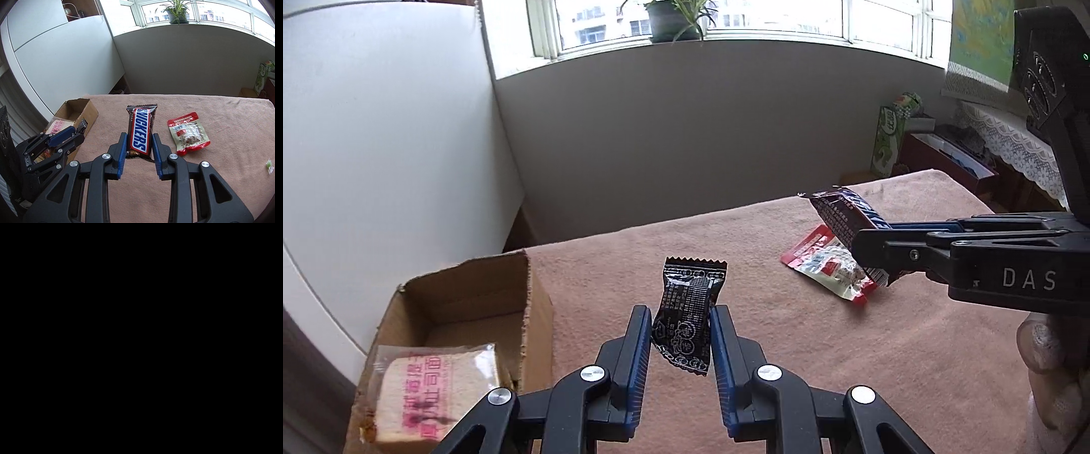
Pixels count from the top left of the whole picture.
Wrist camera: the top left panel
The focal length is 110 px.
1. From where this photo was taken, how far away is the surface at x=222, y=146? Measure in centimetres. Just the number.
16.8
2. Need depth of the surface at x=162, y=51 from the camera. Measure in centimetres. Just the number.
61.1
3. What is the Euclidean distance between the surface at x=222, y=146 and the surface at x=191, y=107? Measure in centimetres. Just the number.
13.2
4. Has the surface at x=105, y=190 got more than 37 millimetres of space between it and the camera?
yes
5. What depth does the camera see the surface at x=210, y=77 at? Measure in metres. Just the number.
0.607
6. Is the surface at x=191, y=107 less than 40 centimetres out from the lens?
yes
